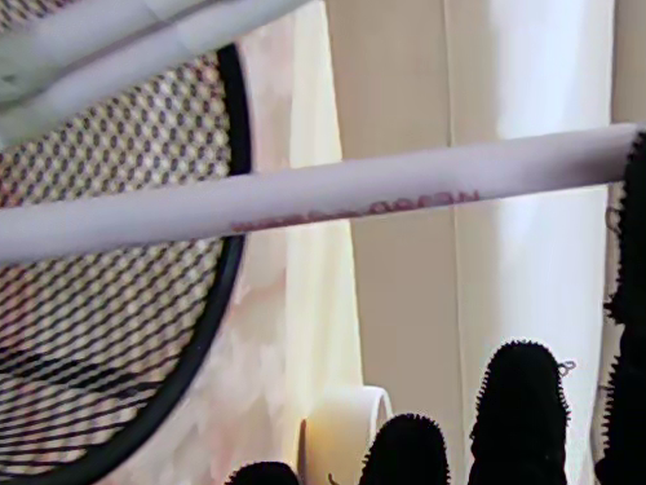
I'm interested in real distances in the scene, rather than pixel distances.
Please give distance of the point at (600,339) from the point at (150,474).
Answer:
8.6 inches
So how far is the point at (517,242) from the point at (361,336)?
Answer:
4.4 inches
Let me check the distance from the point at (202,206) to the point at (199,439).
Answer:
10.3 inches
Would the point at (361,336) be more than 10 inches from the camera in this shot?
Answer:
yes
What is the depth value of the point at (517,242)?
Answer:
13.1 inches
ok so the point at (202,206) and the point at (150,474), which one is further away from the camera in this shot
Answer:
the point at (150,474)
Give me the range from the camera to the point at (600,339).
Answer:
13.4 inches
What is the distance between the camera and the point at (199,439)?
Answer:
13.8 inches
